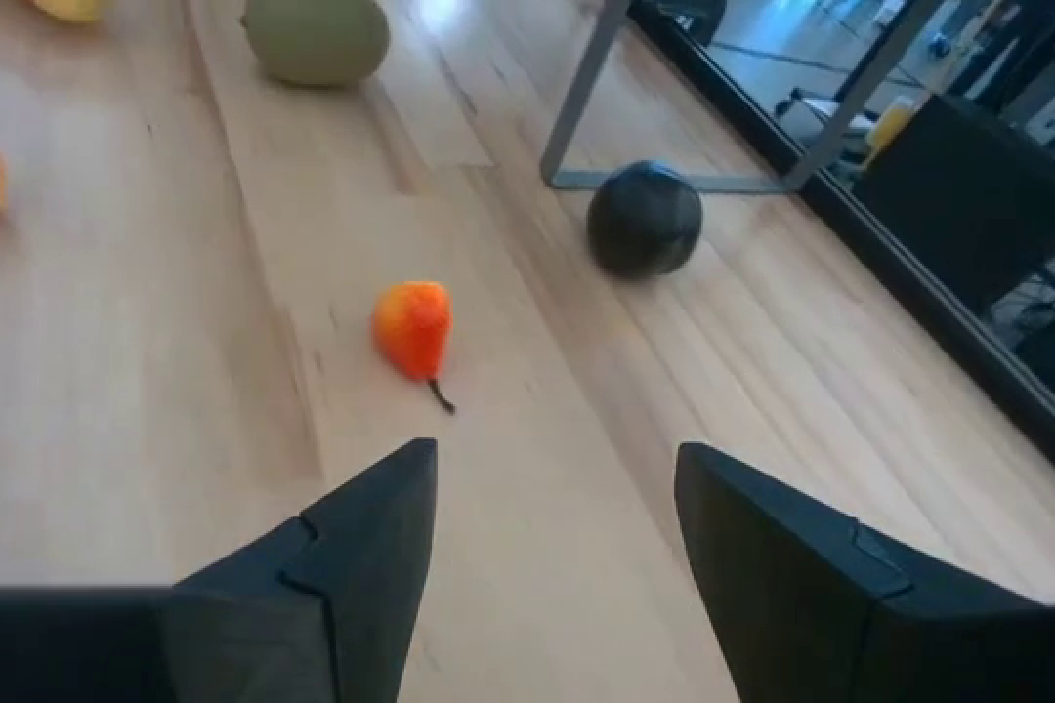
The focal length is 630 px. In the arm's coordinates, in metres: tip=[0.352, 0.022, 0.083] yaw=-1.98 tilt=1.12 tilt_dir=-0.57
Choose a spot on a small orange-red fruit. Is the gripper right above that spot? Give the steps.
Small orange-red fruit: pixel (413, 305)
Going straight down, the gripper lands at: (439, 642)
Offset right in the picture: about -0.024 m
Offset up in the picture: about 0.105 m
Picture right, in the arm's axes = (cos(yaw), sin(yaw)) = (cos(-1.98), sin(-1.98)) = (-0.398, -0.917)
Picture up, in the arm's axes = (-sin(yaw), cos(yaw)) = (0.917, -0.398)
Move = offset right * picture right + offset up * picture up = -0.024 * (-0.398, -0.917) + 0.105 * (0.917, -0.398) = (0.106, -0.020) m
Goal = tip + move = (0.352, 0.022) + (0.106, -0.020) = (0.458, 0.002) m
Length of the move = sqrt(0.106^2 + (-0.020)^2) = 0.108 m
Lined up (within 0.02 m)? 0.108 >= 0.02, so no
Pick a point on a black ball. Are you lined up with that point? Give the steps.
Black ball: pixel (643, 221)
Going straight down, the gripper lands at: (439, 642)
Offset right in the picture: about 0.077 m
Offset up in the picture: about 0.188 m
Picture right, in the arm's axes = (cos(yaw), sin(yaw)) = (cos(-1.98), sin(-1.98)) = (-0.398, -0.917)
Picture up, in the arm's axes = (-sin(yaw), cos(yaw)) = (0.917, -0.398)
Move = offset right * picture right + offset up * picture up = 0.077 * (-0.398, -0.917) + 0.188 * (0.917, -0.398) = (0.142, -0.145) m
Goal = tip + move = (0.352, 0.022) + (0.142, -0.145) = (0.494, -0.123) m
Length of the move = sqrt(0.142^2 + (-0.145)^2) = 0.203 m
Lined up (within 0.02 m)? 0.203 >= 0.02, so no
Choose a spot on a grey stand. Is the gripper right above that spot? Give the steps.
Grey stand: pixel (569, 178)
Going straight down, the gripper lands at: (439, 642)
Offset right in the picture: about 0.054 m
Offset up in the picture: about 0.257 m
Picture right, in the arm's axes = (cos(yaw), sin(yaw)) = (cos(-1.98), sin(-1.98)) = (-0.398, -0.917)
Picture up, in the arm's axes = (-sin(yaw), cos(yaw)) = (0.917, -0.398)
Move = offset right * picture right + offset up * picture up = 0.054 * (-0.398, -0.917) + 0.257 * (0.917, -0.398) = (0.214, -0.152) m
Goal = tip + move = (0.352, 0.022) + (0.214, -0.152) = (0.566, -0.130) m
Length of the move = sqrt(0.214^2 + (-0.152)^2) = 0.262 m
Lined up (within 0.02 m)? 0.262 >= 0.02, so no
